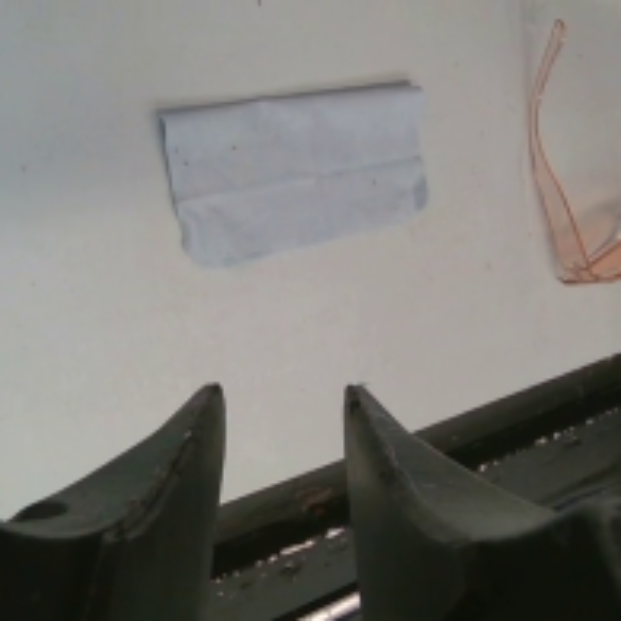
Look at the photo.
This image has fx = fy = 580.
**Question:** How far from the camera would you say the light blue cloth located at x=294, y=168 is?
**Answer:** Approx. 28.2 centimeters

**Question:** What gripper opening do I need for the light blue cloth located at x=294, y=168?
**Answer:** Approx. 7.1 centimeters

